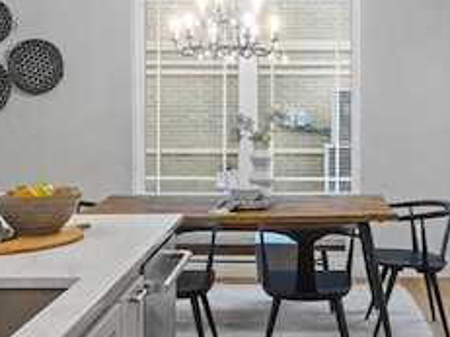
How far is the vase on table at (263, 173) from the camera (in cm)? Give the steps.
Endpoints: (264, 148), (264, 193)
Actual size ≈ 24.5 cm
Size in the image = 193 - 148 = 45 px
Focal length ≈ 740 px
Depth = focal length * actual size / size in the image = 740 * 24.5 / 45 = 402.9 cm
